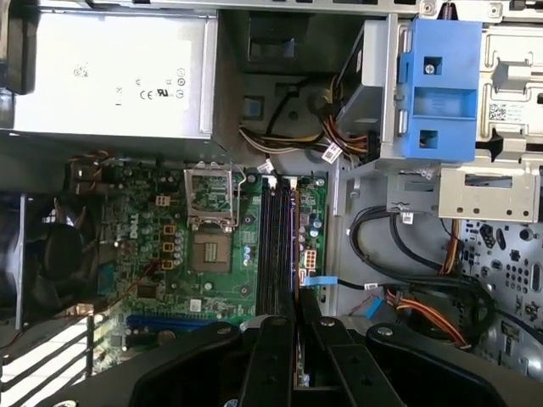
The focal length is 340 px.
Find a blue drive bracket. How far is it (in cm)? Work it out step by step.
Pixel: (438, 74)
Opposite edges: (435, 159), (441, 21)
Apparent size = √((441 − 435)² + (159 − 21)²) = 138 px
True size ≈ 8.0 cm
Distance = focal length × true size ÷ apparent size = 340 × 8.0 ÷ 138 = 19.7 cm
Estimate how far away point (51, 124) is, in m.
0.21
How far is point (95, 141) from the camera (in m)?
0.24
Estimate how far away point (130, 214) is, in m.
0.35
